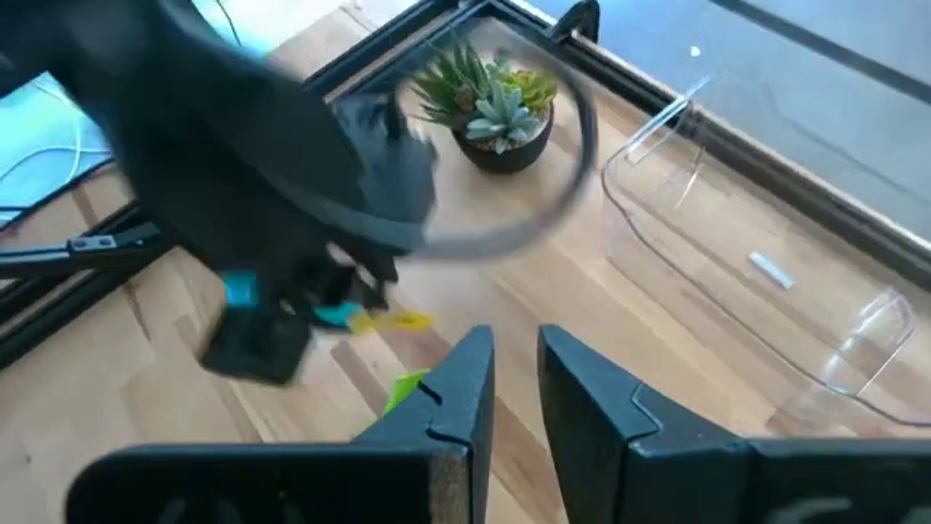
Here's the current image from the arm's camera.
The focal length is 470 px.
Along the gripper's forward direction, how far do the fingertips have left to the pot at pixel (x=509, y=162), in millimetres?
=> roughly 369 millimetres
